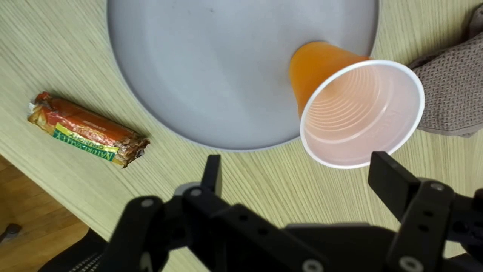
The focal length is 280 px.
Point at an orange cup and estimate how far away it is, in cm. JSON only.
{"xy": [324, 71], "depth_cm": 20.4}
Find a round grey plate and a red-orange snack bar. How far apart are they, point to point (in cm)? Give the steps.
Round grey plate: pixel (211, 83), depth ≈ 30.8 cm
Red-orange snack bar: pixel (87, 126), depth ≈ 29.8 cm
Offset in the image plane ≈ 14.1 cm
Depth offset = 30.8 − 29.8 = 1.0 cm
Distance = √(offset in the image plane² + depth offset²) = √(14.1² + 1.0²) = 14.1 cm
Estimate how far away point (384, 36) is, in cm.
29.8
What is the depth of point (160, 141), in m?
0.348
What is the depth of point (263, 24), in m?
0.280
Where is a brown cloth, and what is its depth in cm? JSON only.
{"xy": [453, 87], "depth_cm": 30.7}
